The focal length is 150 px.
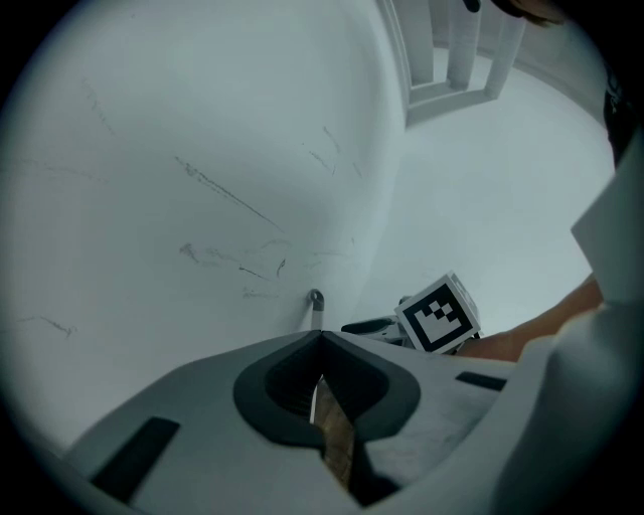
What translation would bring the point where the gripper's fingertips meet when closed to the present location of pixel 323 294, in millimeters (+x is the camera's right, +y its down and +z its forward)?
(-5, 23, 203)

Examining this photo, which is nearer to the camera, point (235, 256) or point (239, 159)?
point (239, 159)

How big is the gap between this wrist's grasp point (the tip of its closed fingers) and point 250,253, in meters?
0.095

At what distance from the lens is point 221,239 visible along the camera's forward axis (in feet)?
0.338

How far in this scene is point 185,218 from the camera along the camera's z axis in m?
0.076

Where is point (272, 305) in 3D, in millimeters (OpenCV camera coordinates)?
(-62, 59, 180)

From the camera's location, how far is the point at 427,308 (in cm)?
12.4

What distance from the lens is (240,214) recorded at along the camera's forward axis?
0.362ft

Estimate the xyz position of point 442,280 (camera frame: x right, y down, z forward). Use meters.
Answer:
(0.114, 0.021, 0.121)

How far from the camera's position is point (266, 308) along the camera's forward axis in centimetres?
17.1

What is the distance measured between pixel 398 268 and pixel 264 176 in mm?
695

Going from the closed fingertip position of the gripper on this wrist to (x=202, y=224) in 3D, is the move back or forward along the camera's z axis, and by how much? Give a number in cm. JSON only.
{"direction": "back", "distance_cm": 2.3}

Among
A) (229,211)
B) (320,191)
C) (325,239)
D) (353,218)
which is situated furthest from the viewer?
(353,218)

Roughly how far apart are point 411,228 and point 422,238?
6.8 cm

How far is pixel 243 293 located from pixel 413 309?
166 mm

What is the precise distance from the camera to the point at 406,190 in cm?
63.3

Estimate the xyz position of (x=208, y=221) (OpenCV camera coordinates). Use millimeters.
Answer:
(-79, -25, 90)

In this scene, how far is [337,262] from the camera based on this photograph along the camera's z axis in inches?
12.68

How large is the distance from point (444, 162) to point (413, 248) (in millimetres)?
458

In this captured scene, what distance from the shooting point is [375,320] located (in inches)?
8.67

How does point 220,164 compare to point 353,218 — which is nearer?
point 220,164

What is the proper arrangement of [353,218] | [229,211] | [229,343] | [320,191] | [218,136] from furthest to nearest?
[353,218], [320,191], [229,343], [229,211], [218,136]

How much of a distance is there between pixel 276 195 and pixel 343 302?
42.2 cm

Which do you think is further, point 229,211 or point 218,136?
point 229,211

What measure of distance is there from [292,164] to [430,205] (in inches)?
27.89

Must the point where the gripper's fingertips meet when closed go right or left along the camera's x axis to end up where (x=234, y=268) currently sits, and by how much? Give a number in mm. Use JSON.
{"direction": "left", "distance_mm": 83}

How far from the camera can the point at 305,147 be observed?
5.49 inches
